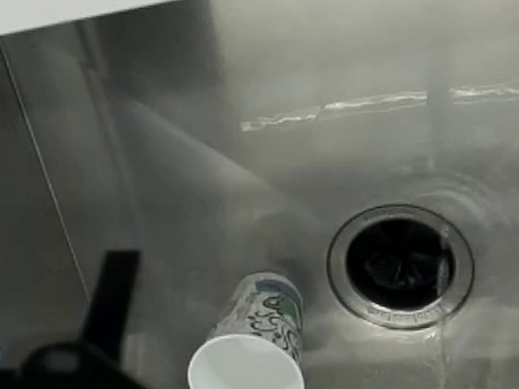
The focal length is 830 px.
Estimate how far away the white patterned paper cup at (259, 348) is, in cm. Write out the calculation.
Physical span ≈ 7.3 cm
Edge pixels: (218, 322), (302, 376)
Span in the image = √((302 − 218)² + (376 − 322)²) = 100 px
Distance = focal length × physical span / span in the image = 830 × 7.3 / 100 = 60.6 cm
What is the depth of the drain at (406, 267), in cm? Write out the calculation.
Physical span ≈ 11.3 cm
Edge pixels: (328, 267), (472, 267)
Span in the image = 472 − 328 = 144 px
Distance = focal length × physical span / span in the image = 830 × 11.3 / 144 = 65.1 cm
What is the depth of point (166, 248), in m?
0.71
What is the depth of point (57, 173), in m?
0.71
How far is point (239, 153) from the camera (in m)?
0.66
